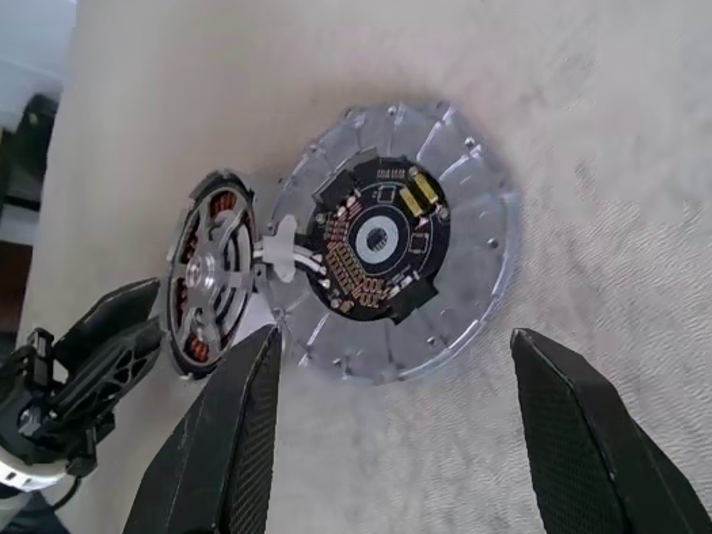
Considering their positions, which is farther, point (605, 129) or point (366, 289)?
point (366, 289)

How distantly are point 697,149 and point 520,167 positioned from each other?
0.045 m

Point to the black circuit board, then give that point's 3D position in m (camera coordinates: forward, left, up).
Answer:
(380, 247), at (0.184, -0.008, 0.007)

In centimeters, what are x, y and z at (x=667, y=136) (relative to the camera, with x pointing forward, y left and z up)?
(13.5, -7.7, 3.2)

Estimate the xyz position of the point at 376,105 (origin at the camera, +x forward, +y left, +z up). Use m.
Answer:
(0.195, -0.008, 0.059)

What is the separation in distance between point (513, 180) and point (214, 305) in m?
0.121

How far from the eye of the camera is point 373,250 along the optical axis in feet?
0.607

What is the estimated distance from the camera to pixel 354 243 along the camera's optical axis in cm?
19.0

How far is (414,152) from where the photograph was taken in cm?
18.2

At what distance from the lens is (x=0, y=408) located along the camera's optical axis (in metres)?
0.244

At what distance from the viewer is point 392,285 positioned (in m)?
0.179

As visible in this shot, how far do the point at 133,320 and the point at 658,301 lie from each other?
24.8 centimetres

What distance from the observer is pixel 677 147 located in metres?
0.134

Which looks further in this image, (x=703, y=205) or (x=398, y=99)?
(x=398, y=99)

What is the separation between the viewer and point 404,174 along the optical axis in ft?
0.597

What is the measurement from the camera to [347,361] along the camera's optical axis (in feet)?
0.614

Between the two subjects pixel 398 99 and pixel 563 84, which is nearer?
pixel 563 84

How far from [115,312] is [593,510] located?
0.262 m
